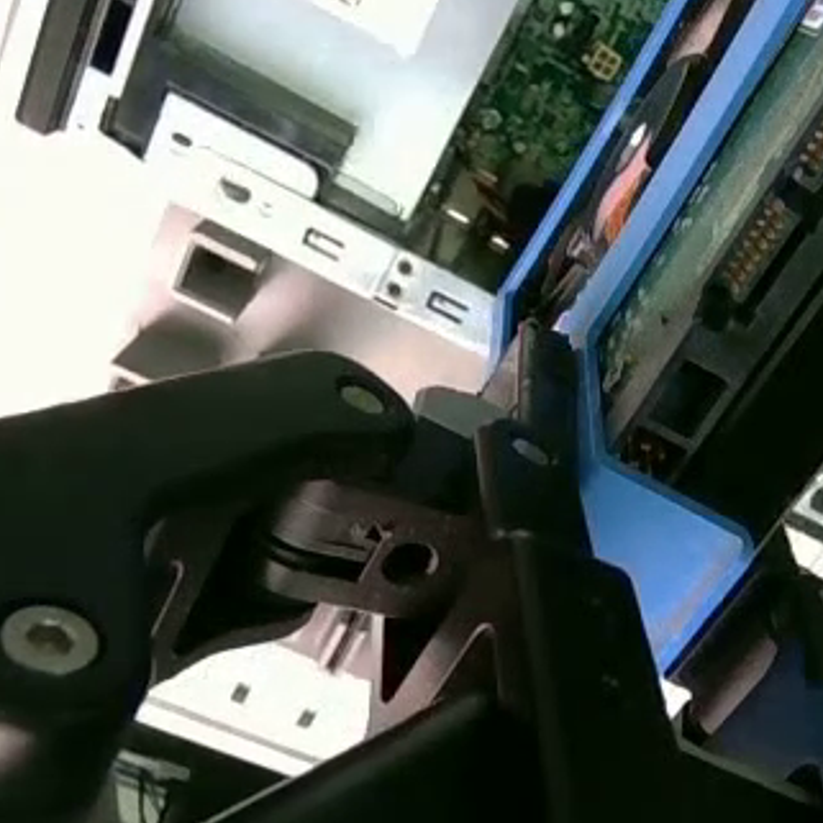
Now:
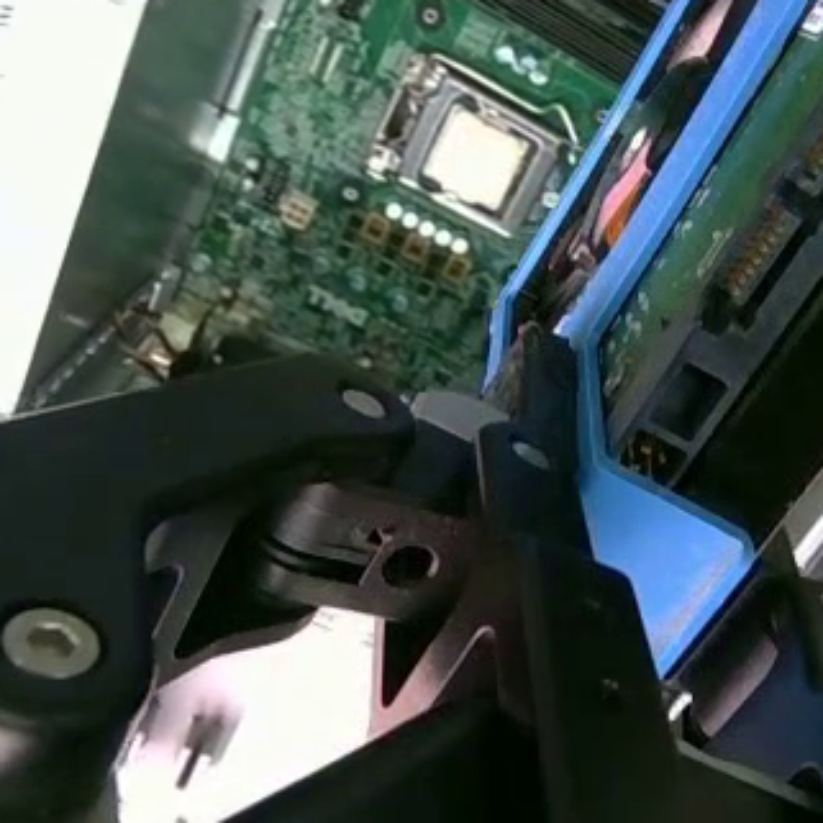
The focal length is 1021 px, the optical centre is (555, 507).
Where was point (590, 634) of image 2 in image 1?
on the gripper
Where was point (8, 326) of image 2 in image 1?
[430, 111]
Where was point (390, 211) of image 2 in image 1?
hidden
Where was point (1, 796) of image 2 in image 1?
on the gripper
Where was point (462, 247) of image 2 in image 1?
hidden
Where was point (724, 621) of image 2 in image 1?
moved
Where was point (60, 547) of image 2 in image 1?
on the gripper
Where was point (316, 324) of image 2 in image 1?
hidden
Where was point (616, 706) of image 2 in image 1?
on the gripper
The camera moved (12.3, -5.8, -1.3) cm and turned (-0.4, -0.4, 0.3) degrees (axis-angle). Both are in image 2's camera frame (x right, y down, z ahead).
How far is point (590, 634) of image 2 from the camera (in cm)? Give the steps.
In image 1: it moves with the camera, so can't triangulate
Depth by eye ≈ 9.2 cm
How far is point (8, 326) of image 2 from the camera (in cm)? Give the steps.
In image 1: (430, 111)
Lens distortion: small
Corrected for the turn = (430, 111) rotated by (0.4, 0.4, -0.3) degrees = (435, 104)
Parallax in x = 435 - 8 = 427 px
Pixels from centre = 435 - 555 = -120 px
Depth = (focal length × move right - pixels from centre × move ahead) / parallax = (1021 × 12.3 - (-120) × (-1.3)) / 427 = (12558.3 - 156) / 427 = 12402.3 / 427 = 29.0 cm
